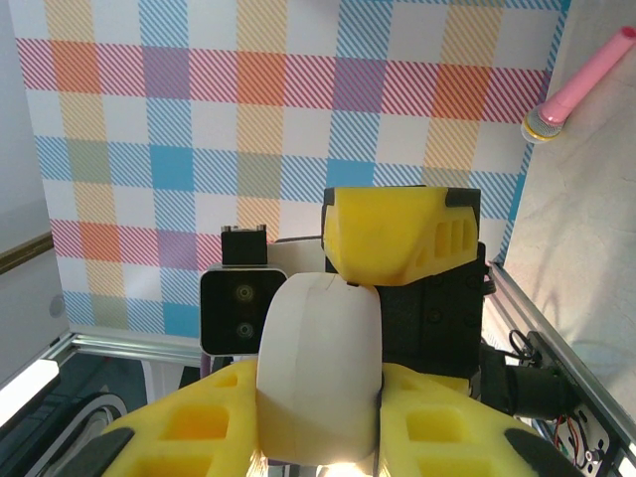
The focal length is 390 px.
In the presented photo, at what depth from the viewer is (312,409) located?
0.07 meters

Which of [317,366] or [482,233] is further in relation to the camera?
[482,233]

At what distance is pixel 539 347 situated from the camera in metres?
0.54

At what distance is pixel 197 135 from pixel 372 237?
71.1cm

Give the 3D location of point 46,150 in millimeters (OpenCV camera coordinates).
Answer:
(-542, -181, 784)

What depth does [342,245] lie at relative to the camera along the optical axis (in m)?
0.10

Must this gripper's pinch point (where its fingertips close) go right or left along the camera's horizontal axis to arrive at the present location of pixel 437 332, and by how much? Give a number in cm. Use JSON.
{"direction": "right", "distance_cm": 5.4}

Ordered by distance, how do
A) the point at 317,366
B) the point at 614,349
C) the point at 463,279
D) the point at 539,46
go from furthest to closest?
the point at 539,46, the point at 614,349, the point at 463,279, the point at 317,366

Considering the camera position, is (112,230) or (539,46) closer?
(539,46)

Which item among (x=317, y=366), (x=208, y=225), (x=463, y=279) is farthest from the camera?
(x=208, y=225)

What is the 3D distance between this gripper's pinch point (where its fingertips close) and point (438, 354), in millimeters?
98

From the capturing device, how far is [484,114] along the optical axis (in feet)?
2.22

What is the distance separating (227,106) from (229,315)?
0.61 m

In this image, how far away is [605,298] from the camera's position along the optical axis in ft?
1.40

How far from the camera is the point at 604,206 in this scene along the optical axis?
0.44 meters

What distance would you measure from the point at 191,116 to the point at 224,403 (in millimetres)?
738

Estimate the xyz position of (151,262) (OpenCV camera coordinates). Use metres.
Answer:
(-0.352, 0.050, 0.847)

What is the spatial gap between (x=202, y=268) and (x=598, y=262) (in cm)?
68.8

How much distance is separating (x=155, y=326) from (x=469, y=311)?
86.9cm

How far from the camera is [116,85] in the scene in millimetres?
725

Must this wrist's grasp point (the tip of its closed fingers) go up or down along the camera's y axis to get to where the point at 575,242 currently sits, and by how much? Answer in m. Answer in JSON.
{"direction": "up", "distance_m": 0.031}

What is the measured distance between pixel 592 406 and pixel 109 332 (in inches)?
37.02

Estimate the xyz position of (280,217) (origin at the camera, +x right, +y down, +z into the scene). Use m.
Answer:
(-0.065, -0.045, 0.776)

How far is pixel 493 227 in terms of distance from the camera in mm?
743

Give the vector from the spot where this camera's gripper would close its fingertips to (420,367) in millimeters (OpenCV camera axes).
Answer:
(46, 22, 81)

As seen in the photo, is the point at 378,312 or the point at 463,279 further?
the point at 463,279

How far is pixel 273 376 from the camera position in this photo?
77mm
